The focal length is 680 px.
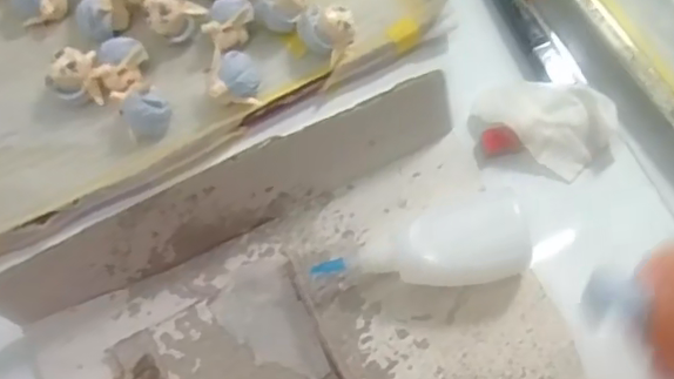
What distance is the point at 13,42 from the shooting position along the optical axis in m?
0.416

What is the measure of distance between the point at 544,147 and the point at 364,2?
0.131 meters

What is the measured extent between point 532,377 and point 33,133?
29.3 centimetres

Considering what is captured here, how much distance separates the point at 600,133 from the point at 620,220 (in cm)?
4.8

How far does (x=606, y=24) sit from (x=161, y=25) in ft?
0.780

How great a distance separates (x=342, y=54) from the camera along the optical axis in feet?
1.241

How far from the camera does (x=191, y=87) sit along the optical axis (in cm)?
39.4

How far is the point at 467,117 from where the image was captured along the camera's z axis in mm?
372

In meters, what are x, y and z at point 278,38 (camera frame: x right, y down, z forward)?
(-0.030, -0.083, 0.391)

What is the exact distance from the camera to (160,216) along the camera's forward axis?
0.322 metres

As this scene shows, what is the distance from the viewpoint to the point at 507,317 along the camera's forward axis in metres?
0.325

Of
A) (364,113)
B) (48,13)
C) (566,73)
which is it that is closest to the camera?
(364,113)

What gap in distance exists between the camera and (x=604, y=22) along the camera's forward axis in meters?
0.362

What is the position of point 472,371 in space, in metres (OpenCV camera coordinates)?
(0.066, 0.089, 0.318)

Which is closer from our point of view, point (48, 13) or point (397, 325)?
point (397, 325)

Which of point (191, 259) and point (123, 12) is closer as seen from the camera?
point (191, 259)

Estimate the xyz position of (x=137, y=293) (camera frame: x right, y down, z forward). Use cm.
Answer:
(-9.7, 5.3, 35.0)

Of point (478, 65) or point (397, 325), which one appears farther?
point (478, 65)

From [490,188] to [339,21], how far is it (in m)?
0.118

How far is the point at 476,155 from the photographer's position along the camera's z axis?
361 millimetres

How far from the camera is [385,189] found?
1.162ft

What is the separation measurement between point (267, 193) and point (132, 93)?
91 mm

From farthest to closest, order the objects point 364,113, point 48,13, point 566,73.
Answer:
point 48,13 > point 566,73 > point 364,113
